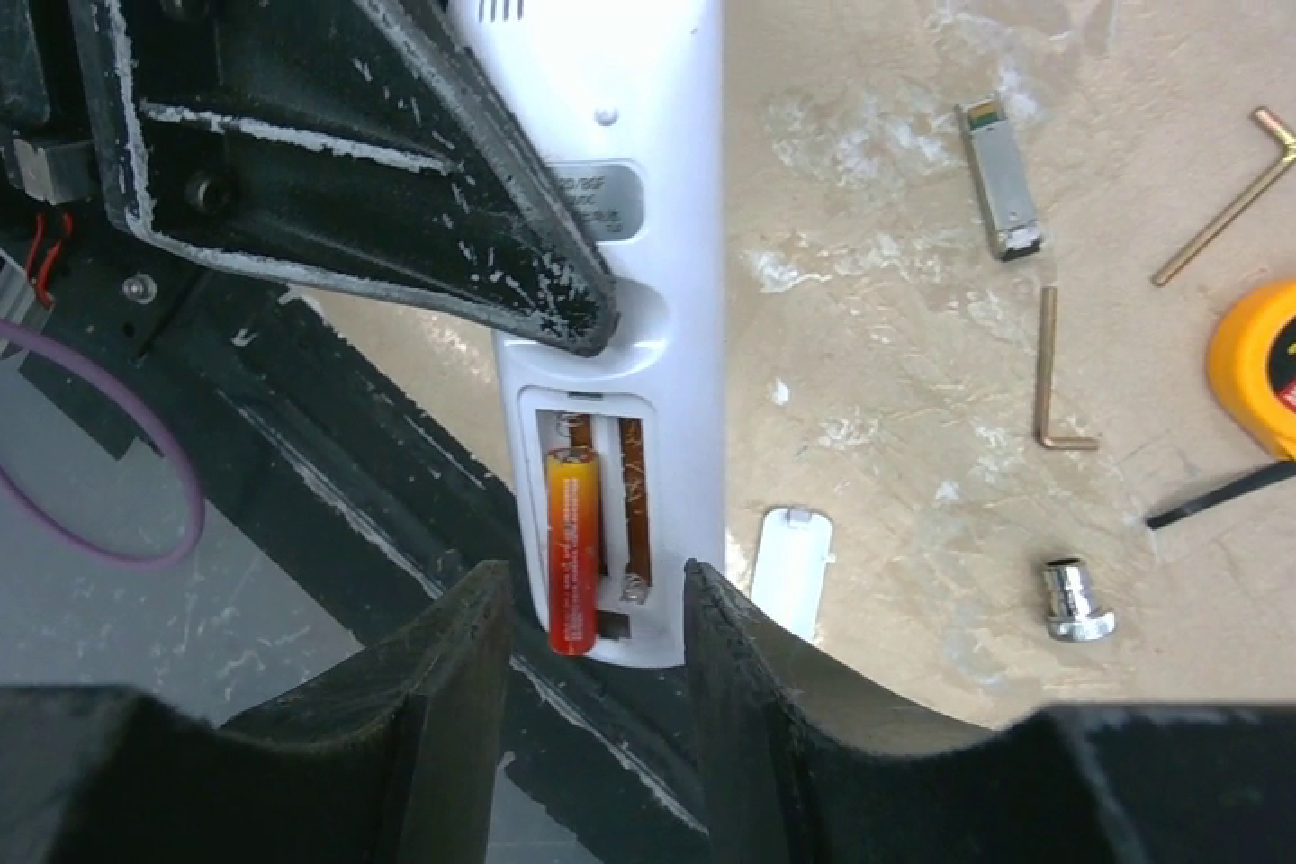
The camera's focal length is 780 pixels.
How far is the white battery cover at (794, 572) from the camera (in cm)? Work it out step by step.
Physical span ~ 2.9 cm
Endpoints: (755, 564), (824, 578)
Span in the image = sqrt((824 - 755)**2 + (578 - 564)**2) = 70 px
Distance from the camera = focal length * physical span / span in the image = 780 * 2.9 / 70 = 32.3 cm
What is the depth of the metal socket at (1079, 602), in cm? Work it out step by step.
Physical span ~ 3.1 cm
Endpoints: (1076, 559), (1082, 641)
Span in the image = sqrt((1082 - 1076)**2 + (641 - 559)**2) = 82 px
Distance from the camera = focal length * physical span / span in the image = 780 * 3.1 / 82 = 29.5 cm
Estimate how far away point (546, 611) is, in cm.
17.3
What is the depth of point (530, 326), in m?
0.129
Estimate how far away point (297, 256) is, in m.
0.134
